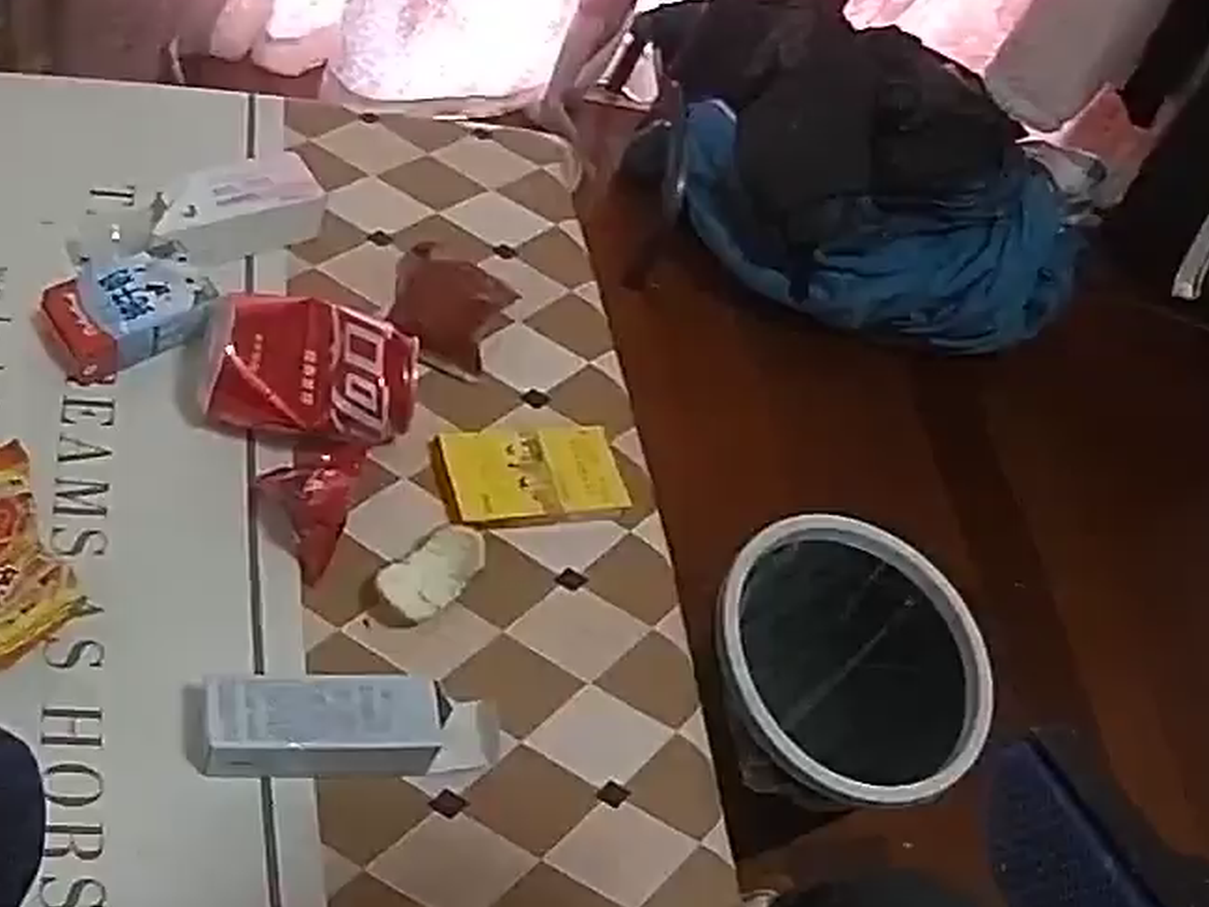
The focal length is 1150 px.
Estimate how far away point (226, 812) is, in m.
0.46
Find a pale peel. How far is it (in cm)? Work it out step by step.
Position in the image: (424, 575)
Opposite edges: (379, 614), (484, 540)
Size in pixels = √((484 − 379)² + (614 − 540)²) = 128 px
Physical size ≈ 6.4 cm
Distance = focal length × physical size / size in pixels = 1150 × 6.4 / 128 = 57.5 cm
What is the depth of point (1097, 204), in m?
1.38
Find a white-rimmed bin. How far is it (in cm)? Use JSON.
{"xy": [853, 655], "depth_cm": 95.9}
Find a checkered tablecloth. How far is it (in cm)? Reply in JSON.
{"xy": [540, 812], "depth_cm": 50.2}
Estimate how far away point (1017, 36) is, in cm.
119.9
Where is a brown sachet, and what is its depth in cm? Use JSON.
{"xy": [448, 306], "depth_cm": 66.1}
